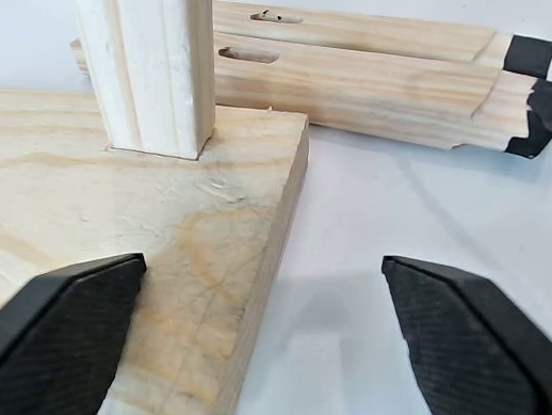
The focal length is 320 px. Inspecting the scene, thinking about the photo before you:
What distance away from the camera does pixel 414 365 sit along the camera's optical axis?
0.077m

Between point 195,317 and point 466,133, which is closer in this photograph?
point 195,317

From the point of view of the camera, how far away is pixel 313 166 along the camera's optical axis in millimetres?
148

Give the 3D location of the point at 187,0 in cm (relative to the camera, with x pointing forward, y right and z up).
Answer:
(10.1, -2.6, 6.0)

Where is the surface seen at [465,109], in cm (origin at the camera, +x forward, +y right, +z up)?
(13.3, 7.2, 3.7)

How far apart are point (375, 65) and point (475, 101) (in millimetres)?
45

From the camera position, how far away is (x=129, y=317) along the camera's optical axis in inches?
3.23

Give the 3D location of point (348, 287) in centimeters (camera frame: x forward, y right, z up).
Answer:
(11.0, 2.5, -2.8)

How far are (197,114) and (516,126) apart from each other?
0.118m

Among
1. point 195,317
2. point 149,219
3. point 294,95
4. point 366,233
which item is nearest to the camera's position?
point 195,317

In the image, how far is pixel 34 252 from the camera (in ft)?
0.316

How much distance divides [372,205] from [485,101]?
0.193 ft

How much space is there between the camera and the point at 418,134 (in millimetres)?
145

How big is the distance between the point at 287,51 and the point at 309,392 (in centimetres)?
15.1

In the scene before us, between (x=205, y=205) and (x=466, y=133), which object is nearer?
(x=205, y=205)

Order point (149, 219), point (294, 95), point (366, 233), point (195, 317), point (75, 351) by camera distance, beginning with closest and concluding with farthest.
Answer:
1. point (75, 351)
2. point (195, 317)
3. point (149, 219)
4. point (366, 233)
5. point (294, 95)

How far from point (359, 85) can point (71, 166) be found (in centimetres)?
12.1

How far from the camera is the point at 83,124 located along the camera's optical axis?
0.451ft

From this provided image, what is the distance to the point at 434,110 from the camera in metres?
0.137

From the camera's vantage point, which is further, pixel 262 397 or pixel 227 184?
pixel 227 184

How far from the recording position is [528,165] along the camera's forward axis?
0.460 feet

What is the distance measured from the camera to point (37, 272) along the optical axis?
9.2cm
